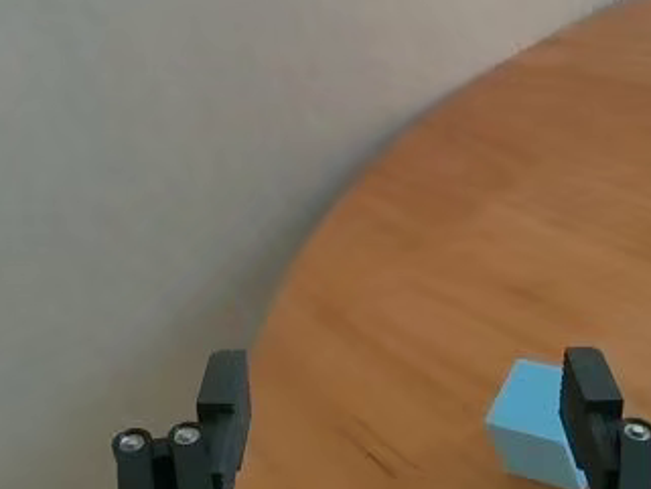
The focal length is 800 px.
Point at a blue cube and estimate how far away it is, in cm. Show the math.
Location: (524, 427)
Edges: (515, 361), (542, 482)
Size in the image = √((542 - 515)² + (482 - 361)²) = 124 px
Actual size ≈ 4.3 cm
Distance from the camera = focal length × actual size / size in the image = 800 × 4.3 / 124 = 27.7 cm
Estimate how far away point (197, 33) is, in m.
0.48
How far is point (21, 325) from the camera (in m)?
0.52
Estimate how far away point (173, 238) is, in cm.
53.0
